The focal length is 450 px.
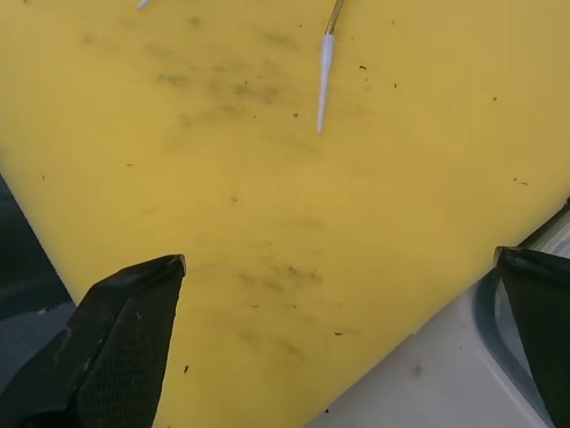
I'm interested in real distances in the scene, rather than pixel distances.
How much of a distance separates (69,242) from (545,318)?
164 millimetres

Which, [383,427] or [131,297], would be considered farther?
[383,427]

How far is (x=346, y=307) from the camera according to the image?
18.0cm

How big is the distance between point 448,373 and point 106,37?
0.678 feet

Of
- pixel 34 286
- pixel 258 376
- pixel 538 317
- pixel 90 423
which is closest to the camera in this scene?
pixel 90 423

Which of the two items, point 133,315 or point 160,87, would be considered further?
point 160,87

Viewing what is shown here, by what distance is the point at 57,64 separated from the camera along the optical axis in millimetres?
196

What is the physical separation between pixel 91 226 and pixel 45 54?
0.079m

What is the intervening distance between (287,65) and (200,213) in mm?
76

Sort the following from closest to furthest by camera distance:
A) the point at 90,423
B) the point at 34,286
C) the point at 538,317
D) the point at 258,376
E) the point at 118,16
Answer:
1. the point at 90,423
2. the point at 538,317
3. the point at 258,376
4. the point at 118,16
5. the point at 34,286

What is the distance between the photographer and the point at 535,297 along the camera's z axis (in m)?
0.085

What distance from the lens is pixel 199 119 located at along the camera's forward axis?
0.193m

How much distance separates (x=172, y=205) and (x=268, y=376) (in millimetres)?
78

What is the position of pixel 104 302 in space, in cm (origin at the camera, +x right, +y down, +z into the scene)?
(-2.9, 1.5, 7.5)

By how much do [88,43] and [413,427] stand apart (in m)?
0.214

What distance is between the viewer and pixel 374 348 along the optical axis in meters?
0.178

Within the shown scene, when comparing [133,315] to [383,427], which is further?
[383,427]

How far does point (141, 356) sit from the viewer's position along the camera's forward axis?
0.079m

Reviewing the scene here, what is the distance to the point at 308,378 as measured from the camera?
0.572ft

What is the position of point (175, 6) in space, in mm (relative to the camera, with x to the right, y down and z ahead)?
(-49, -93, 204)

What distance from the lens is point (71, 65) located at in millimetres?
196

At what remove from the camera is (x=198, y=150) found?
0.625ft

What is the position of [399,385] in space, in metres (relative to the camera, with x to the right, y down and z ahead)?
(0.048, 0.071, 0.183)
